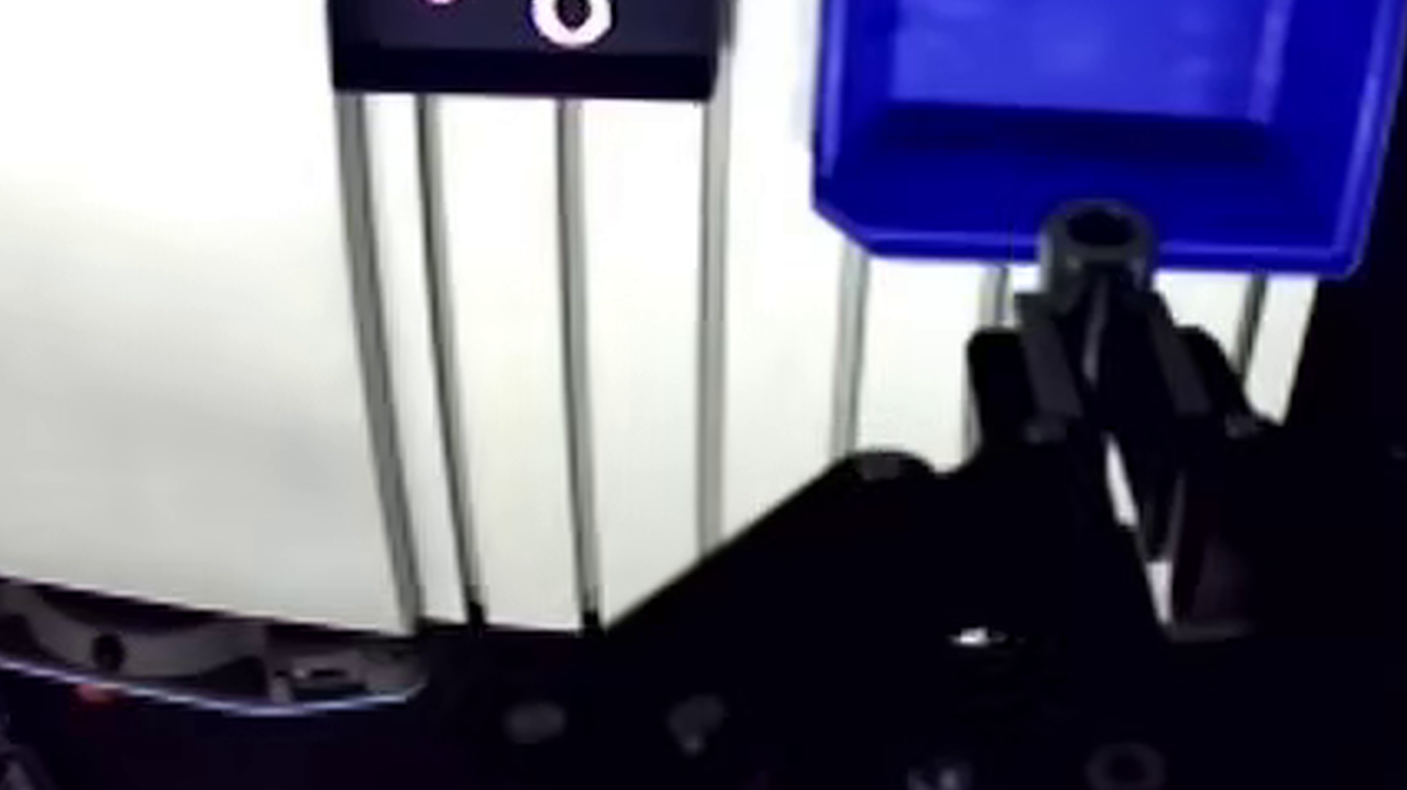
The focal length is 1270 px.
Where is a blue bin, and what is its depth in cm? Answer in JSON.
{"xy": [1121, 47], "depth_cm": 41.9}
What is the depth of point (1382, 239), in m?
1.512
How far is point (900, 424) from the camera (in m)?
0.471
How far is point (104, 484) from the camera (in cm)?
45.3
